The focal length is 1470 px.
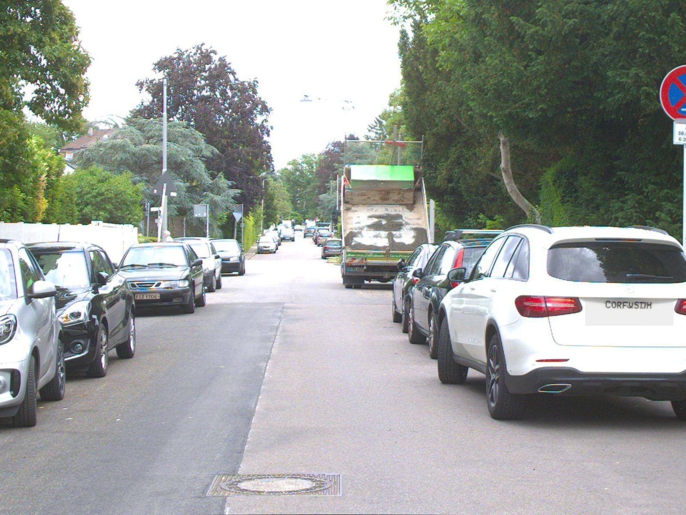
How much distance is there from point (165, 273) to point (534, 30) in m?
8.44

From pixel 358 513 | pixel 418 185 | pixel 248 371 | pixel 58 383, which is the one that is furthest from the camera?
pixel 418 185

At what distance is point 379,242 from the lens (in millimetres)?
41867

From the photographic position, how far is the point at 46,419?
39.6 ft

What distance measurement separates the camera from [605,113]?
91.1ft

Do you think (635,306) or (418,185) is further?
(418,185)

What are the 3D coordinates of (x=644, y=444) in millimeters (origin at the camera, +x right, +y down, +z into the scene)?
(2300, 1419, 11269)

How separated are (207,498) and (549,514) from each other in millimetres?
1959

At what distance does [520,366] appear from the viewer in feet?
38.9

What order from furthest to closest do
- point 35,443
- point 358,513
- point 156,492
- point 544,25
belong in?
1. point 544,25
2. point 35,443
3. point 156,492
4. point 358,513

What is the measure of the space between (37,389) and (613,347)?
4576mm

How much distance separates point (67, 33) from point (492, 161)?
23.5 m

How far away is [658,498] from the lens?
29.2ft

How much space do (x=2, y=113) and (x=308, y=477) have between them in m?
12.6

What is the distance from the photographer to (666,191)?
2562 cm

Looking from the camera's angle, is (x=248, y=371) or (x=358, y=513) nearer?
(x=358, y=513)

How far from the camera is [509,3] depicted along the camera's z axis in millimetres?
26199

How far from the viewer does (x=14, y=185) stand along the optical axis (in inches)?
985

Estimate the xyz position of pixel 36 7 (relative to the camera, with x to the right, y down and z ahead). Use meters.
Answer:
(-3.97, -3.21, 18.96)

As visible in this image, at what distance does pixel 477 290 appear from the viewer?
14.2m

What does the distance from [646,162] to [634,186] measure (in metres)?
1.07

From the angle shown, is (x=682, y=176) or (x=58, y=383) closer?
(x=58, y=383)

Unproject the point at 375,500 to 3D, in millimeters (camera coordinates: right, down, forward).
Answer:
(184, 1369, 8347)
